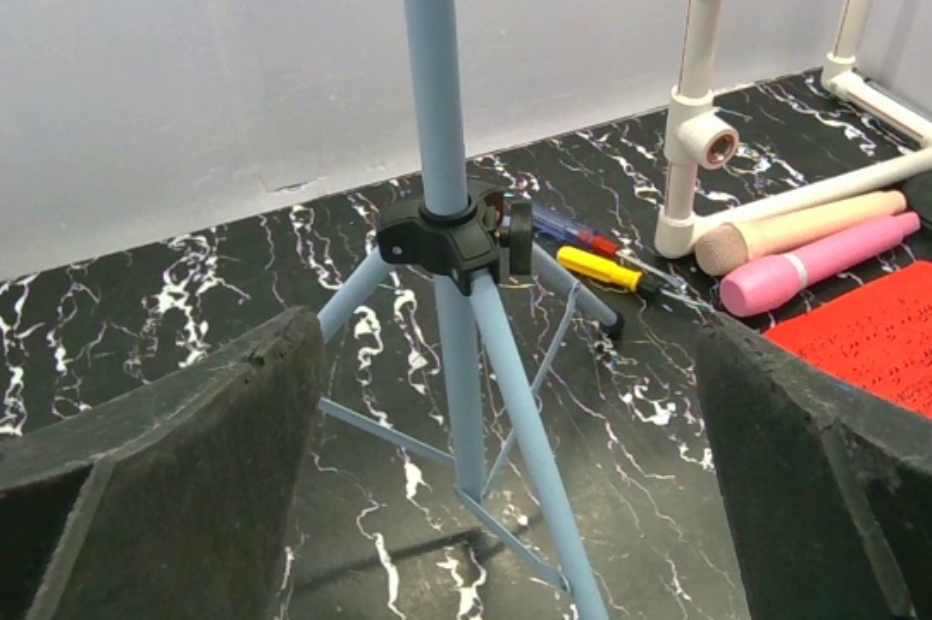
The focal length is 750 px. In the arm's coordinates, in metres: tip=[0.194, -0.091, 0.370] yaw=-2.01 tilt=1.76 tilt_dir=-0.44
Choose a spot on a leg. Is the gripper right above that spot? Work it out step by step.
Leg: at (493, 326)
Going straight down, the gripper lands: below the picture
Offset right in the picture ~ -0.006 m
Offset up in the picture ~ 0.124 m
Picture right, in the arm's axes = (cos(yaw), sin(yaw)) = (cos(-2.01), sin(-2.01)) = (-0.425, -0.905)
Picture up, in the arm's axes = (-sin(yaw), cos(yaw)) = (0.905, -0.425)
Move = offset right * picture right + offset up * picture up = -0.006 * (-0.425, -0.905) + 0.124 * (0.905, -0.425) = (0.115, -0.047) m
Target = tip + move = (0.194, -0.091) + (0.115, -0.047) = (0.309, -0.138) m
Length of the move = sqrt(0.115**2 + (-0.047)**2) = 0.124 m
Lined up (within 0.02 m)? 0.124 >= 0.02, so no
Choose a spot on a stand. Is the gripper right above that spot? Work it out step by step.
Stand: at (443, 231)
Going straight down, the gripper lands: below the picture
Offset right in the picture ~ -0.029 m
Offset up in the picture ~ 0.146 m
Picture right, in the arm's axes = (cos(yaw), sin(yaw)) = (cos(-2.01), sin(-2.01)) = (-0.425, -0.905)
Picture up, in the arm's axes = (-sin(yaw), cos(yaw)) = (0.905, -0.425)
Move = offset right * picture right + offset up * picture up = -0.029 * (-0.425, -0.905) + 0.146 * (0.905, -0.425) = (0.144, -0.036) m
Target = tip + move = (0.194, -0.091) + (0.144, -0.036) = (0.338, -0.127) m
Length of the move = sqrt(0.144**2 + (-0.036)**2) = 0.148 m
Lined up (within 0.02 m)? 0.148 >= 0.02, so no
